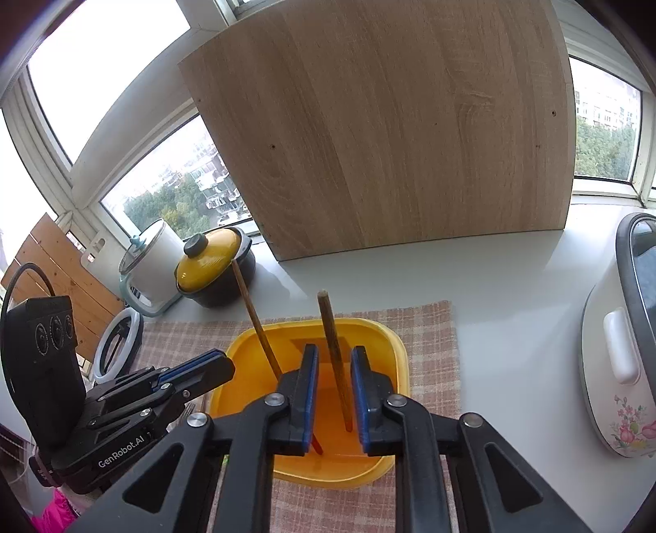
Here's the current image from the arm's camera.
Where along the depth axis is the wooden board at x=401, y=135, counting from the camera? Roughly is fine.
275 millimetres
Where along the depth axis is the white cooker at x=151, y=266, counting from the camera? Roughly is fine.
447 millimetres
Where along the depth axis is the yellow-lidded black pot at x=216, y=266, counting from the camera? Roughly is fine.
394 millimetres
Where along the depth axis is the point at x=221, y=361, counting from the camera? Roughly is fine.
150 millimetres
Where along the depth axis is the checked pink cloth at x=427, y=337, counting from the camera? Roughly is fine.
289 millimetres
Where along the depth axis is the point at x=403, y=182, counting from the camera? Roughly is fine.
324 millimetres
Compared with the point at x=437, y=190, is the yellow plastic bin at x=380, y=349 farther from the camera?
no
